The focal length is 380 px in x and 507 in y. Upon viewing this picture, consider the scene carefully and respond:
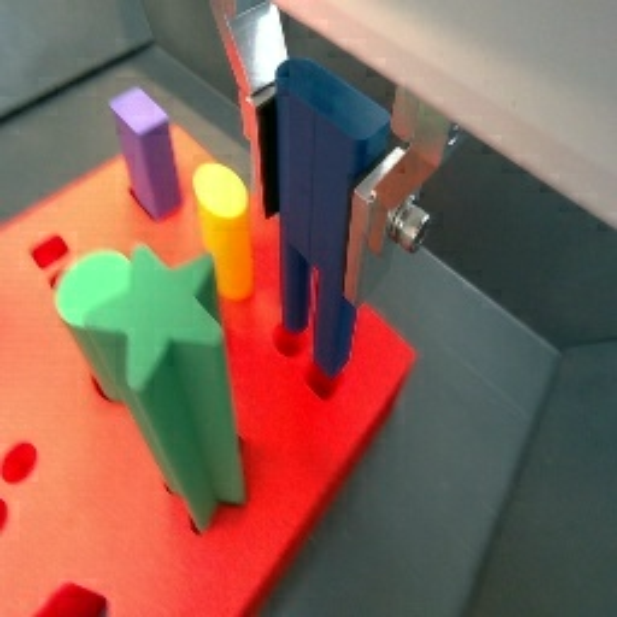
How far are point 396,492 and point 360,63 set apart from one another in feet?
0.807

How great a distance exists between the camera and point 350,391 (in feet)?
0.660

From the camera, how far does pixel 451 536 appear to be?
217 millimetres

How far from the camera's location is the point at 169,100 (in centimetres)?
40.2

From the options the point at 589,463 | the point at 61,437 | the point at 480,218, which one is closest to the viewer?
the point at 61,437

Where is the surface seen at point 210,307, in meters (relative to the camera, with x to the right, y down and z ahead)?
(-0.026, 0.000, 0.109)

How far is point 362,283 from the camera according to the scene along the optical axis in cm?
13.4

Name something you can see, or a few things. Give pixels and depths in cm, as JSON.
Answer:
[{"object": "purple peg", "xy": [145, 145], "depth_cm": 21.6}, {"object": "green star peg", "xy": [150, 362], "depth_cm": 8.8}, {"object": "board", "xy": [290, 459], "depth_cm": 18.3}, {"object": "yellow cylinder", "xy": [225, 230], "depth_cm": 19.0}]

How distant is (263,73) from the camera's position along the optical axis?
5.21 inches

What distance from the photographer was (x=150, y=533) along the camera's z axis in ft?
0.535

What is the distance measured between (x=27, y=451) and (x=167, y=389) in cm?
13.3

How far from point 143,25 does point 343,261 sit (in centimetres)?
43.8

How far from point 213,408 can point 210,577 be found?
3.05 inches

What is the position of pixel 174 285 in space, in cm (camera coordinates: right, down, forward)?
(-3.3, -0.5, 9.9)

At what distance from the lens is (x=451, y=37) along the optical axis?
6.5cm

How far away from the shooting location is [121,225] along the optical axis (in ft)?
0.808

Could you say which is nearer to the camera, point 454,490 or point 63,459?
point 63,459
